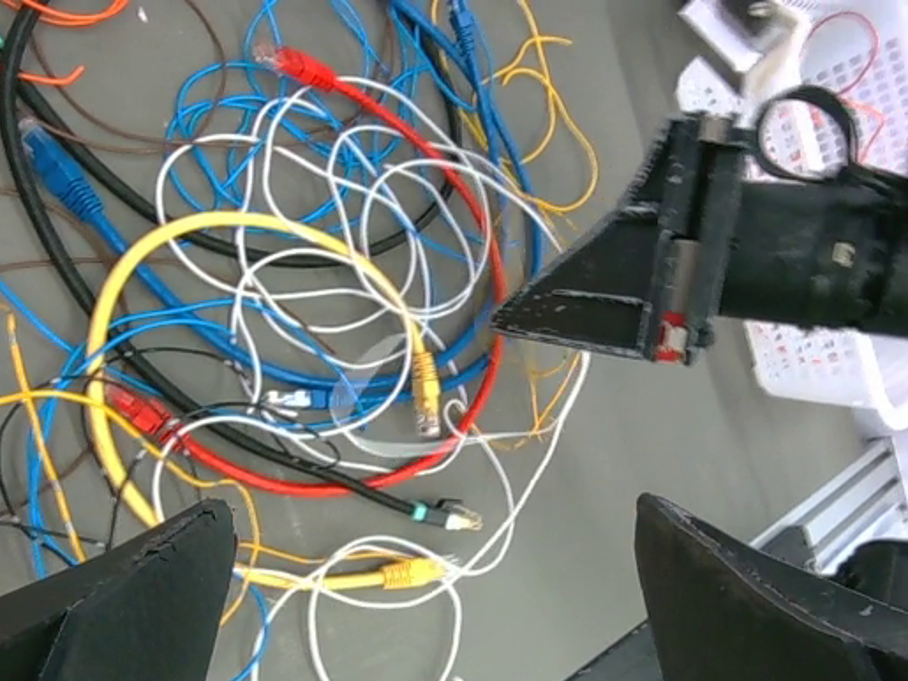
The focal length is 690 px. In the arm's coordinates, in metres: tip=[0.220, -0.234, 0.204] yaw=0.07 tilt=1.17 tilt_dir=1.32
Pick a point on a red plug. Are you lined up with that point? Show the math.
Red plug: pixel (295, 62)
Where the gripper would land if lowered straight down: (182, 537)
Gap right in the picture ≈ 0.030 m
Gap up in the picture ≈ 0.229 m
Picture right, in the arm's axes = (cos(yaw), sin(yaw)) = (cos(0.07), sin(0.07)) = (0.998, 0.070)
Picture up, in the arm's axes = (-sin(yaw), cos(yaw)) = (-0.070, 0.998)
Move = gap right × picture right + gap up × picture up = 0.030 × (0.998, 0.070) + 0.229 × (-0.070, 0.998) = (0.014, 0.231) m
New position = tip + move = (0.220, -0.234) + (0.014, 0.231) = (0.234, -0.003) m
Length of the move = √(0.014² + 0.231²) = 0.231 m
Lined up (within 0.02 m)? 0.231 ≥ 0.02, so no
